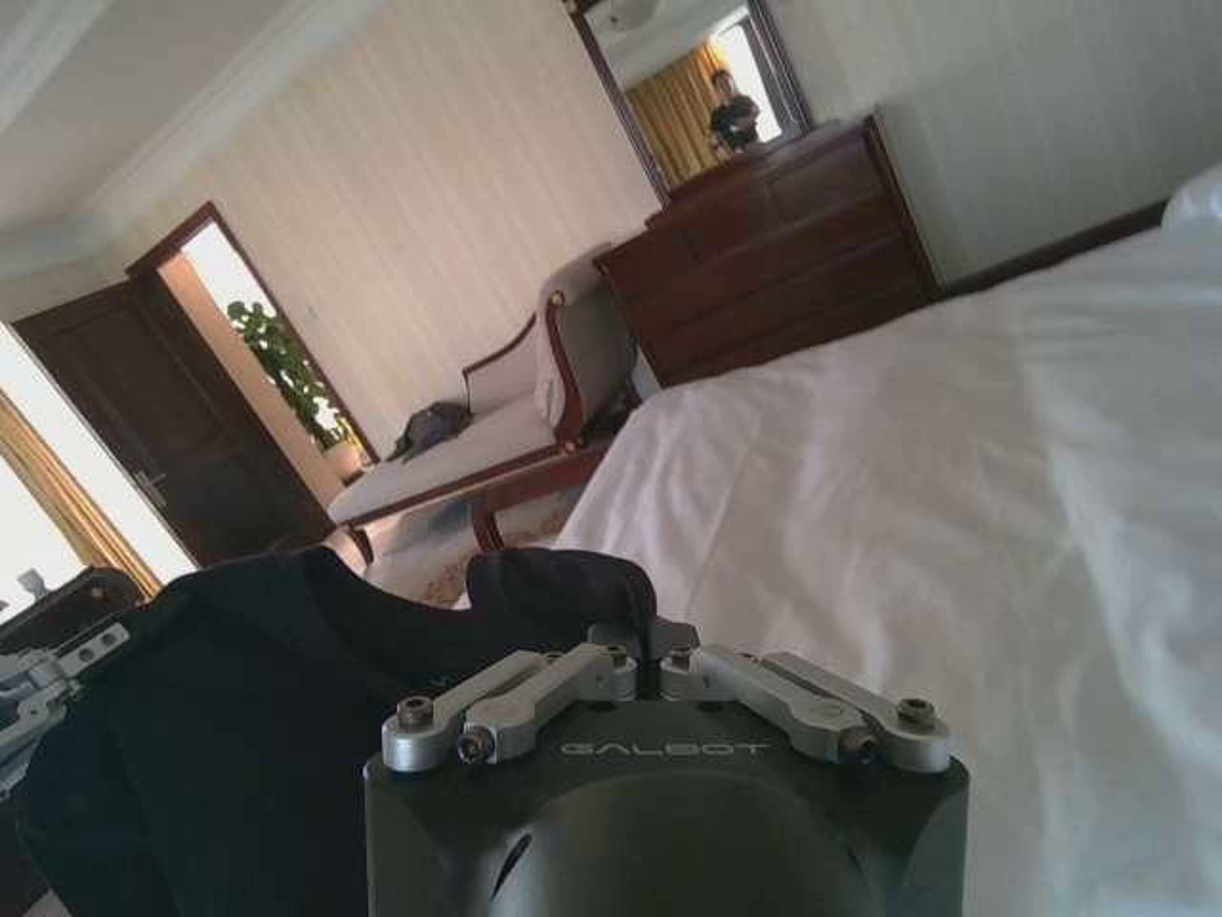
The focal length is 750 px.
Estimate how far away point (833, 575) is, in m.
0.766
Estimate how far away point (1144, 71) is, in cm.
259.7
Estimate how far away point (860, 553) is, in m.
0.774
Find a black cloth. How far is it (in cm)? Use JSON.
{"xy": [722, 123], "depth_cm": 309.8}
